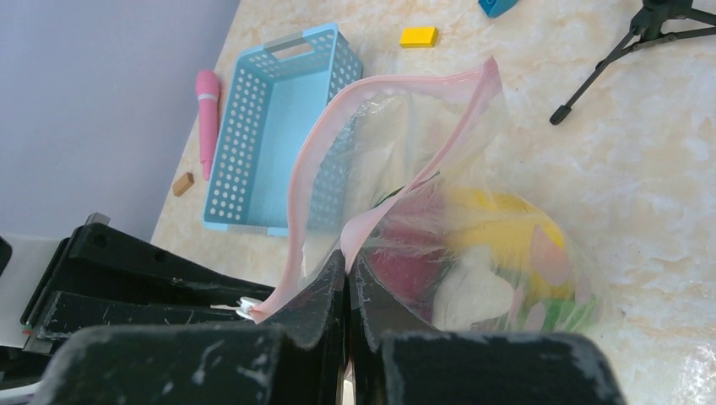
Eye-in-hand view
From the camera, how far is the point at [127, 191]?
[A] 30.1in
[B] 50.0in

A

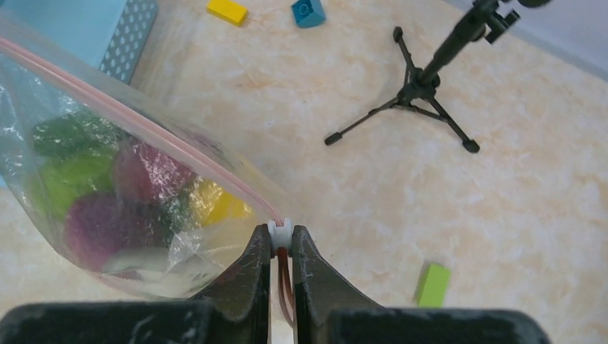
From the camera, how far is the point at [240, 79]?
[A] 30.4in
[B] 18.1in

B

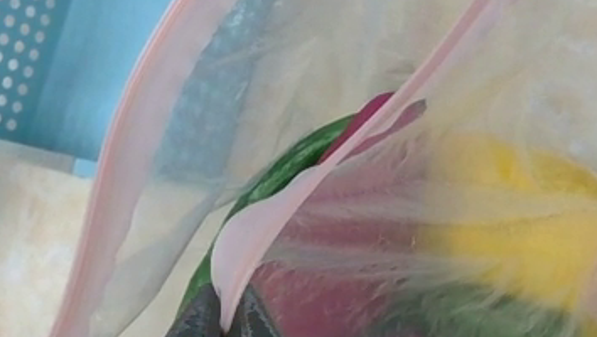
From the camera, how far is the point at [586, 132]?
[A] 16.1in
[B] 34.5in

A

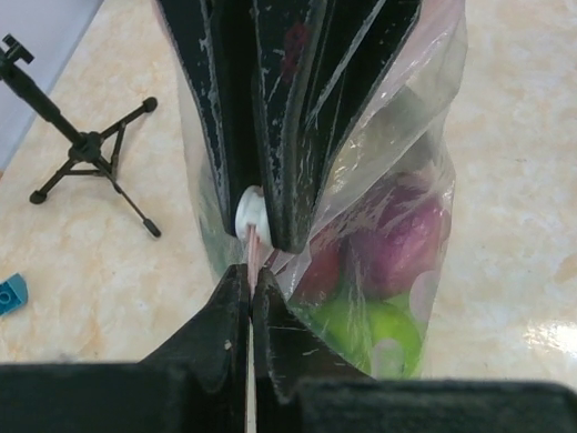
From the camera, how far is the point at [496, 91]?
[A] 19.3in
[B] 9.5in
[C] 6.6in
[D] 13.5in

A

